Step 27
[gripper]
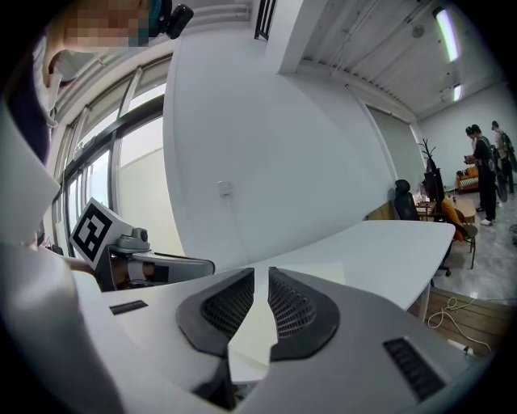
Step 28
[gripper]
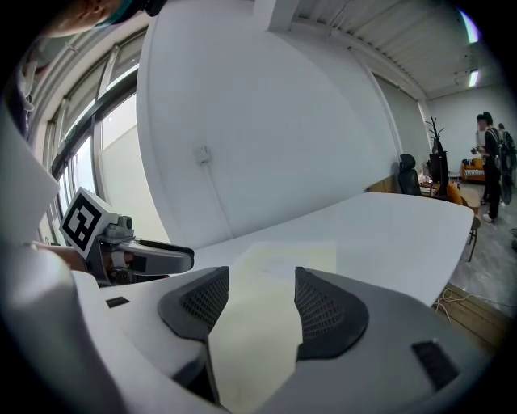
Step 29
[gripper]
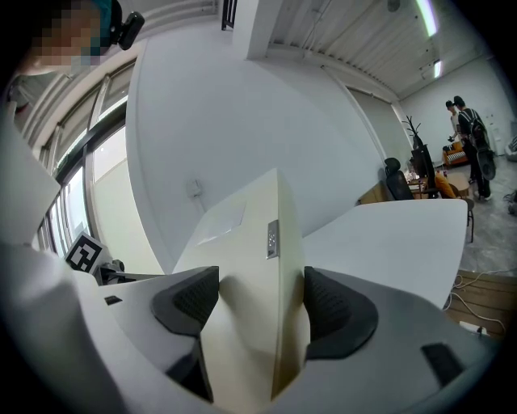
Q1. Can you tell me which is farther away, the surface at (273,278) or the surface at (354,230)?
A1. surface at (354,230)

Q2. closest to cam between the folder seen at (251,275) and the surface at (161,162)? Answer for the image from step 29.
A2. folder seen at (251,275)

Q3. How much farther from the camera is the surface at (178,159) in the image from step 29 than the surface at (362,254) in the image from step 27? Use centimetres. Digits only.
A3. 22.5

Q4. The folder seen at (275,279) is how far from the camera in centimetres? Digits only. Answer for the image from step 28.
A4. 21.1

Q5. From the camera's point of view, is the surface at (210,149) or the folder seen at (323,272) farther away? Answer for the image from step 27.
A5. surface at (210,149)

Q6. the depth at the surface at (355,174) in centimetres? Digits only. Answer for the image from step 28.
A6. 77.6

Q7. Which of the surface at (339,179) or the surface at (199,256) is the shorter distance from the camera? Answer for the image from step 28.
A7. surface at (199,256)

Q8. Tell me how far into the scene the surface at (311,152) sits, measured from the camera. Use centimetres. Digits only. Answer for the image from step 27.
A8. 86.4

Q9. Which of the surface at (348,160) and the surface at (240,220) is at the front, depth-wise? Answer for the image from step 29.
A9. surface at (240,220)

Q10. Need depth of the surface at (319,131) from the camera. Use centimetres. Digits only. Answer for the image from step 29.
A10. 82.8

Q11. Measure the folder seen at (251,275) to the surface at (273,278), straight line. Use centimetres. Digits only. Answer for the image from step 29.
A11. 2.0

